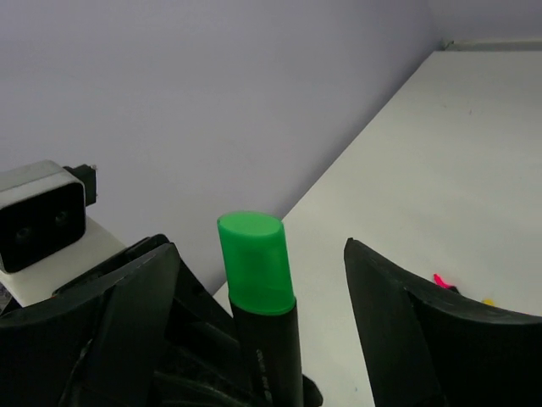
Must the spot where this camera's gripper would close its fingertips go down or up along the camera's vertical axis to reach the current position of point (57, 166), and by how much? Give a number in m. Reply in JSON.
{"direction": "up", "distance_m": 0.038}

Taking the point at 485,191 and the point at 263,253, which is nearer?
the point at 263,253

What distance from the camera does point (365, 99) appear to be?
26.90 inches

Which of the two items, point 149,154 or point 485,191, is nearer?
point 485,191

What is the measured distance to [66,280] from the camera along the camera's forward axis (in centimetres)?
15.9

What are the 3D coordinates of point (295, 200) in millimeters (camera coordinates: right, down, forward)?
(49, -12, 706)

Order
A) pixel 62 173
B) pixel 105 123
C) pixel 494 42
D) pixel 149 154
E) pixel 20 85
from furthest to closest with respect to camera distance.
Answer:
pixel 494 42
pixel 149 154
pixel 105 123
pixel 20 85
pixel 62 173

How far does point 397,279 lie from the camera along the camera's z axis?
0.317 ft

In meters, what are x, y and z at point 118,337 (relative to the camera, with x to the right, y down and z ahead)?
(-0.043, 0.037, 0.093)

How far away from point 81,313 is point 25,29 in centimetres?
49.0

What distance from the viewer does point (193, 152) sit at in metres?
0.573

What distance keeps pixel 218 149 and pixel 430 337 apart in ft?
1.807

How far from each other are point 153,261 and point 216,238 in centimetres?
54.8

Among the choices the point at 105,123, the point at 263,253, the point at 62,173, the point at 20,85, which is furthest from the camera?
the point at 105,123

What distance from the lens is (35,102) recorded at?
444 millimetres

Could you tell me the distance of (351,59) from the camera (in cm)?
63.3

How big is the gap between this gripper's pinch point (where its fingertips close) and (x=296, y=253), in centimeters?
45.4

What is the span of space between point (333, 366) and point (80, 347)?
16.57 inches

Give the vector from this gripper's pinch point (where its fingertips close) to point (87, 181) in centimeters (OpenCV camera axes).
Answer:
(-9.0, -3.2, 2.1)

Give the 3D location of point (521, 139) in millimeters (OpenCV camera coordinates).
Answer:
(342, -92, 456)

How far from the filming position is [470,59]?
1.986 ft

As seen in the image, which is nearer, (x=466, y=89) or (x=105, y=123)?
(x=105, y=123)

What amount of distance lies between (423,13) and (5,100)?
0.727 meters

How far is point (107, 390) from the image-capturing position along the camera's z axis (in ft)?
0.287

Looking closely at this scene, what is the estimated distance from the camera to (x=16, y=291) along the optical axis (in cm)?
15.1

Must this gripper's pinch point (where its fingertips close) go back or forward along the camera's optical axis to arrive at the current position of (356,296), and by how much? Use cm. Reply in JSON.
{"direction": "back", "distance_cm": 1.8}

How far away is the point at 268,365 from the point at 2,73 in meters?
0.501
